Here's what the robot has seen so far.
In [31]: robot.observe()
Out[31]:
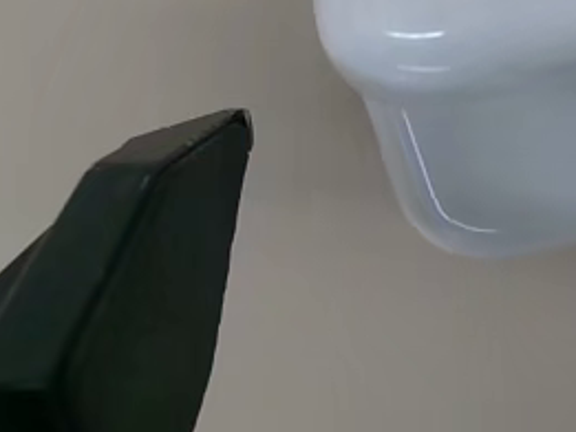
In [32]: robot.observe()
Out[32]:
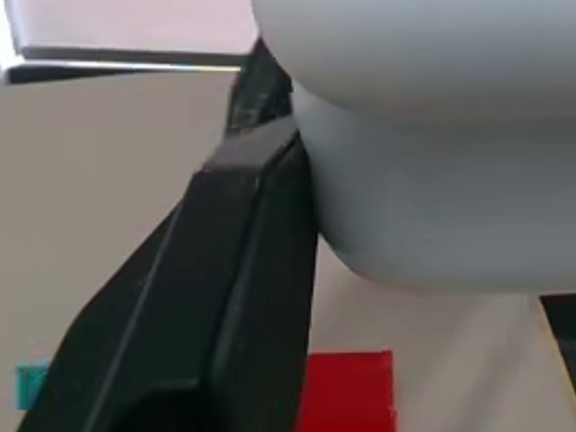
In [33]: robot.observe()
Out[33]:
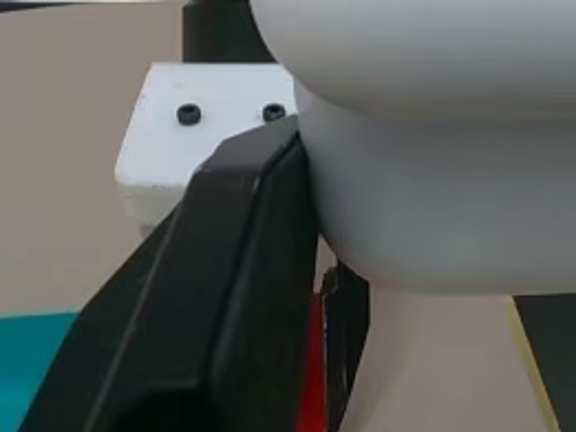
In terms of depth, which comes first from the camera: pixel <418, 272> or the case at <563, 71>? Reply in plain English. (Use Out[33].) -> Of pixel <418, 272> and the case at <563, 71>, the one in front from the camera's view is the case at <563, 71>.
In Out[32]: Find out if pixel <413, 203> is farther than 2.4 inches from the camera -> yes
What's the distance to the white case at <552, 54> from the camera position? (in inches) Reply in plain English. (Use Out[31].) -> From the lens, the white case at <552, 54> is about 4 inches away.
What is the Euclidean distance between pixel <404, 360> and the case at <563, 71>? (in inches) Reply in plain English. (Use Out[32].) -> The actual distance between pixel <404, 360> and the case at <563, 71> is close to 13 inches.
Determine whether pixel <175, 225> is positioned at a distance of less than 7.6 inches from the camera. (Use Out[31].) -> yes
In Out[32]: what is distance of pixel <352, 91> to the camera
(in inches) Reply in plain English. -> In camera coordinates, pixel <352, 91> has a depth of 3 inches.
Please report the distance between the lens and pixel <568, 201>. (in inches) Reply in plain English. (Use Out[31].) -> Pixel <568, 201> has a depth from the camera of 4 inches.
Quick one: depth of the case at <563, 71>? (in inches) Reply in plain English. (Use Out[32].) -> Along the camera's viewing axis, the case at <563, 71> is 3 inches out.
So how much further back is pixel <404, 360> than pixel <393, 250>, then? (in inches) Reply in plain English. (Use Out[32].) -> Along the optical axis, pixel <404, 360> is offset behind pixel <393, 250> by 11 inches.
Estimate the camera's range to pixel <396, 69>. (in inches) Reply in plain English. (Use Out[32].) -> Pixel <396, 69> lies at roughly 3 inches from the camera.
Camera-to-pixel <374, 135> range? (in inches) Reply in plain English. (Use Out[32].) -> The photo places pixel <374, 135> at a depth of 3 inches.
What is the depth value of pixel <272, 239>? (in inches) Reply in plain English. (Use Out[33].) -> Pixel <272, 239> lies at roughly 3 inches from the camera.
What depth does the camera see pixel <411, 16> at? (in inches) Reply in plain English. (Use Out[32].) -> The camera is separated from pixel <411, 16> by 3 inches.
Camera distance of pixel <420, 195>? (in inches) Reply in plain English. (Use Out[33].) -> The photo places pixel <420, 195> at a depth of 3 inches.
